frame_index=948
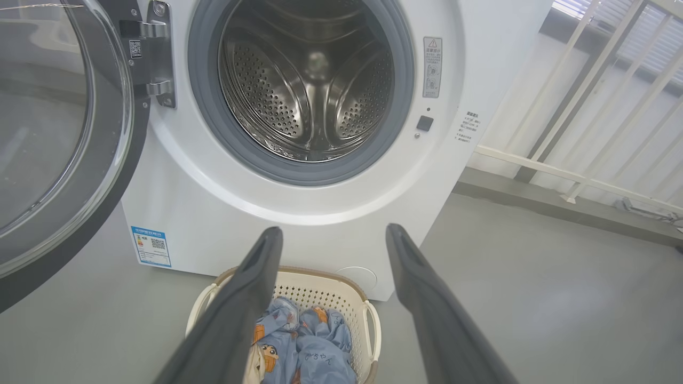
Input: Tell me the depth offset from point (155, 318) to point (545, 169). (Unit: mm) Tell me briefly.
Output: I'd say 902 mm.
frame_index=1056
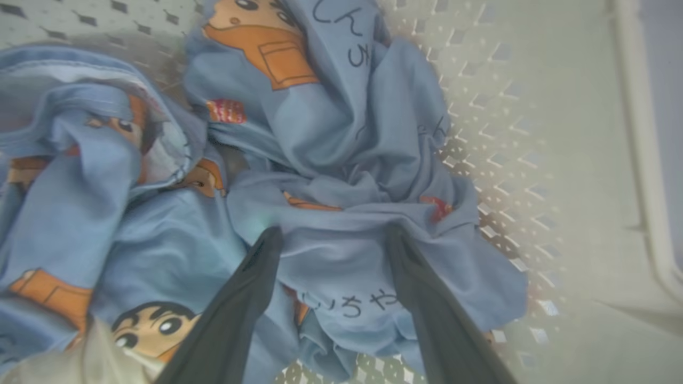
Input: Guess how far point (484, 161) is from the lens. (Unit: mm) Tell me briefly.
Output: It's about 180 mm away.
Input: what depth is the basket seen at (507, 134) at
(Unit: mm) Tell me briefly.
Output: About 182 mm from the camera.
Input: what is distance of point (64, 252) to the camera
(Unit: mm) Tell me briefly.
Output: Close to 90 mm.
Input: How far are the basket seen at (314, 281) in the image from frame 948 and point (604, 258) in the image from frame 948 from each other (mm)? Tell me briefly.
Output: Roughly 1361 mm.
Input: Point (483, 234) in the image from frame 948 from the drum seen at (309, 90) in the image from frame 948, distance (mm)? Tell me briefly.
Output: Straight line: 867 mm.
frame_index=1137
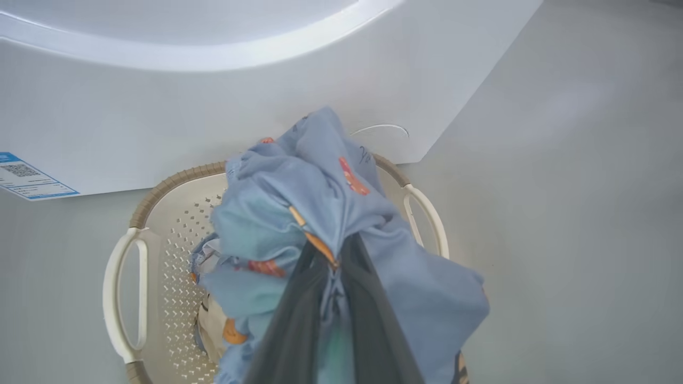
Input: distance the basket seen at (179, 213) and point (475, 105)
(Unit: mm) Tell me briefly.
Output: Looks like 583 mm.
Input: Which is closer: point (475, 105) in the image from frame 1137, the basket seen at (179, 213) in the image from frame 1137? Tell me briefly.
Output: The basket seen at (179, 213) in the image from frame 1137 is nearer.
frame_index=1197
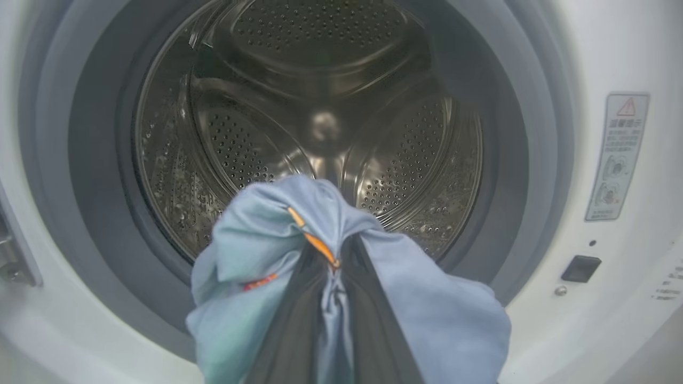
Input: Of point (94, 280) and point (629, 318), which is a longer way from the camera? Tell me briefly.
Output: Point (629, 318) is farther.
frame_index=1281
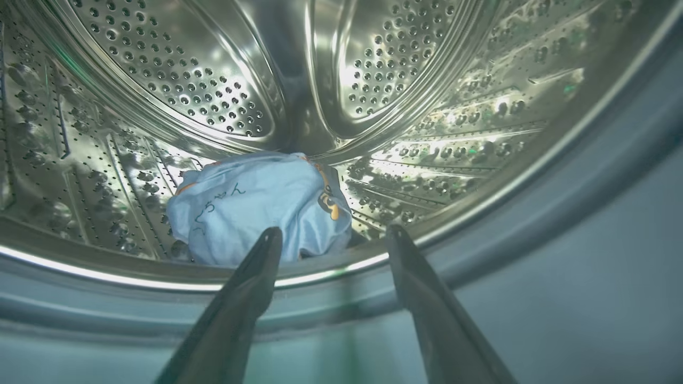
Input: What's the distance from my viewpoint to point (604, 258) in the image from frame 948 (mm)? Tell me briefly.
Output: It's roughly 1116 mm from the lens.
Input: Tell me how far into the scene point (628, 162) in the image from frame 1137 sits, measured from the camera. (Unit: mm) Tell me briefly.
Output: Its depth is about 564 mm.
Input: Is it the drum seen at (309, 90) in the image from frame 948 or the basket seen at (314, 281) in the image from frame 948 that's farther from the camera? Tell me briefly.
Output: The drum is the more distant one.
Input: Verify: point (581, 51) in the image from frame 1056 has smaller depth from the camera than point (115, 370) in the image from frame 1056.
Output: No
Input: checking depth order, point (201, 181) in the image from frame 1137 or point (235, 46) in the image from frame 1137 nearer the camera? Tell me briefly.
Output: Closer: point (235, 46) in the image from frame 1137
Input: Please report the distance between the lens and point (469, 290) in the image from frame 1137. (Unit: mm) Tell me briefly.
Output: Somewhere near 103 mm.
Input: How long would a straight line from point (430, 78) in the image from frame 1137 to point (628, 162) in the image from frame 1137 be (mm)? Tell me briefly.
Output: ~629 mm
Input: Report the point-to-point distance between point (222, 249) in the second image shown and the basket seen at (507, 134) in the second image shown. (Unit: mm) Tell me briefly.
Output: ~191 mm
